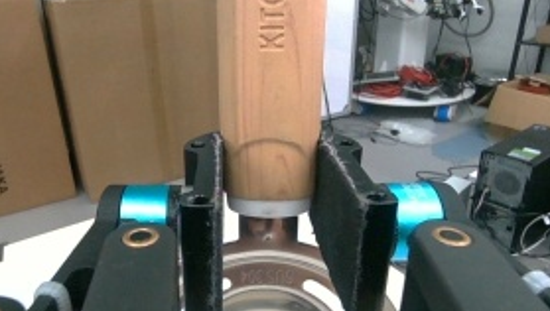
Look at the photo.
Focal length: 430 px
Tell me how much more distant point column 430, row 121 is than point column 91, row 22.
Answer:
~1.12 m
Give me the depth of point column 537, row 138.
Answer:
~1.61 m
How far away from the viewer does point column 509, row 186 sit?
Answer:
~1.50 m
Identify the one closer to the camera: point column 351, row 26 or point column 48, row 187.
Answer:
Point column 48, row 187
Please tell me the depth of point column 22, row 128 as seen from the camera.
Answer:
~1.72 m
Point column 509, row 186 to point column 430, row 121, how far?
Answer:
~1.34 m
